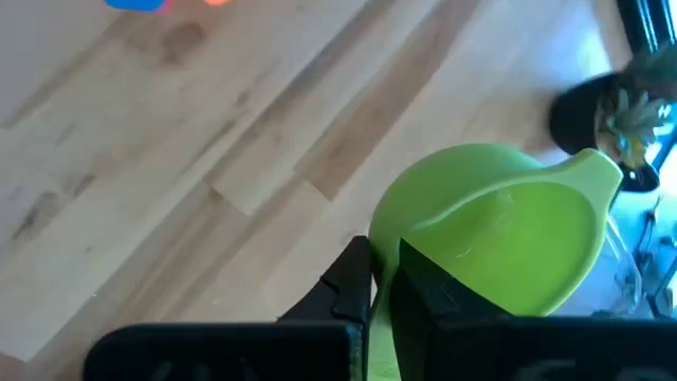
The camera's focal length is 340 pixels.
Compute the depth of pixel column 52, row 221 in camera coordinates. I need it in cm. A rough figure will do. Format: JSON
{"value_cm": 20}
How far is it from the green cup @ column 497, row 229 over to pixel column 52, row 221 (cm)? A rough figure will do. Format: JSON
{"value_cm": 24}
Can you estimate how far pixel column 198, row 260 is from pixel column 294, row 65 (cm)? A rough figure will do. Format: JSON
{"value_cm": 16}
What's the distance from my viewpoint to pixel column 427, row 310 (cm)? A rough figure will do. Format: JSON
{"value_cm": 6}
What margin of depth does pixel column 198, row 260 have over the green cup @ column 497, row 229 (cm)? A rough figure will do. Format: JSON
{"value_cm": 11}
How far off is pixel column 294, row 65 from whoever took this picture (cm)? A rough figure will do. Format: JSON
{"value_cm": 25}
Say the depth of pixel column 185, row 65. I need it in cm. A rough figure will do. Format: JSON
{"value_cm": 22}
